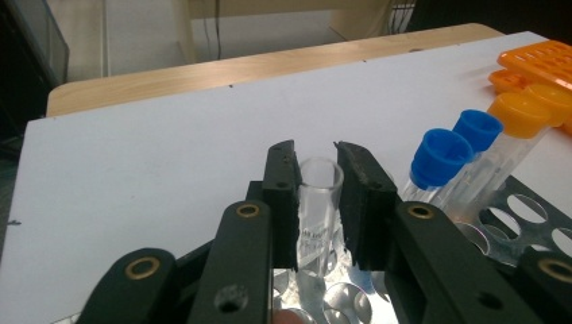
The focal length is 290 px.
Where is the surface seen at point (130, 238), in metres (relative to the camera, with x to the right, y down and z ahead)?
(-0.107, 0.052, 0.200)

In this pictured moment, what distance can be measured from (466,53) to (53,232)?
0.57m

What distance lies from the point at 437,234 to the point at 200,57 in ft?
5.43

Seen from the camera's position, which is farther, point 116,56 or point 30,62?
point 116,56

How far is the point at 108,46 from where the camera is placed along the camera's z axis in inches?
71.88

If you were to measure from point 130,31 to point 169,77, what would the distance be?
201.3cm

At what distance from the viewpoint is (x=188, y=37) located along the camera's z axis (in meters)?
1.45

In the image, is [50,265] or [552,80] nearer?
[50,265]

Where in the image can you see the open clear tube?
(317,203)

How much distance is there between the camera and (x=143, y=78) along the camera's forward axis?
38.4 cm

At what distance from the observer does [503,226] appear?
14.3cm

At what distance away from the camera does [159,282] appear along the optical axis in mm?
55

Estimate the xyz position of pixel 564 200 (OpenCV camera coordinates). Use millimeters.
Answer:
(249, 34, 260)

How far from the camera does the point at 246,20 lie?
7.168 ft

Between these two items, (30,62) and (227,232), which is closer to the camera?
(227,232)

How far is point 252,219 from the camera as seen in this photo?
0.232 feet

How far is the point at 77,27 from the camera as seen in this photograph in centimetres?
199.9

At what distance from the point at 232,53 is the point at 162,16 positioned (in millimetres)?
873
